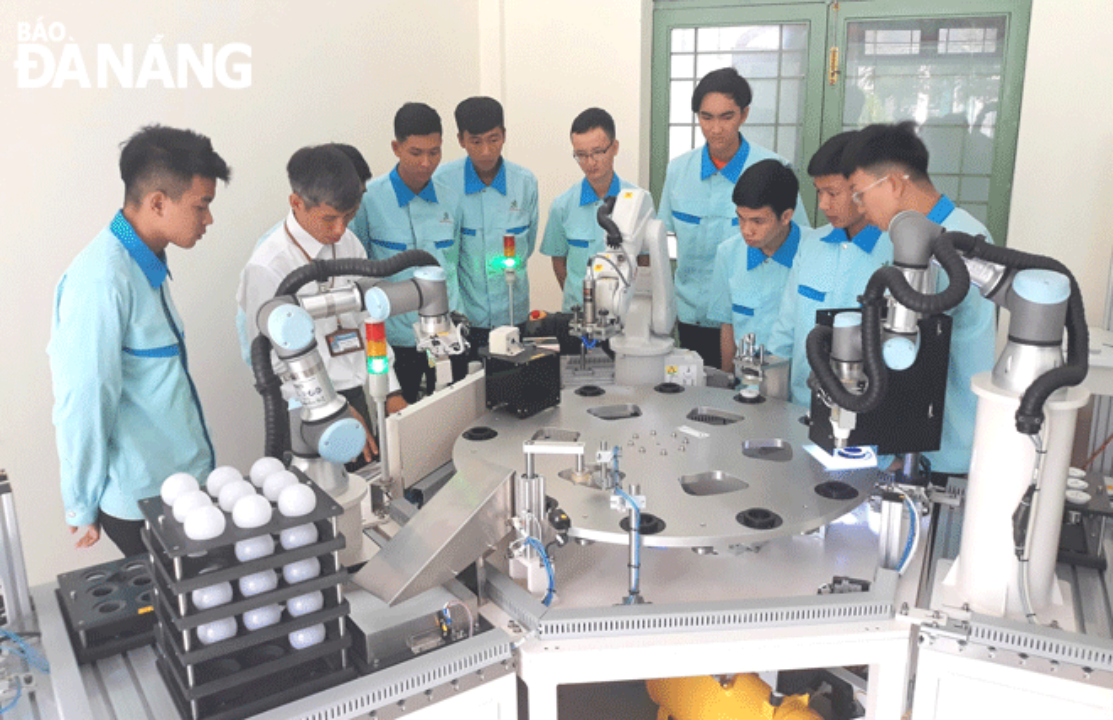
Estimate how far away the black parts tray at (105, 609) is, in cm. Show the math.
Edges: (60, 609), (153, 585)
Real size ≈ 16.8 cm
Size in pixels = √((153 - 60)² + (609 - 585)²) = 96 px
Focal length ≈ 870 px
Depth = focal length × real size / size in pixels = 870 × 16.8 / 96 = 152.2 cm
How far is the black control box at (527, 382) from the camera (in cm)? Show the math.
Edges: (485, 381), (561, 381)
Real size ≈ 19.8 cm
Size in pixels = 561 - 485 = 76 px
Depth = focal length × real size / size in pixels = 870 × 19.8 / 76 = 226.7 cm
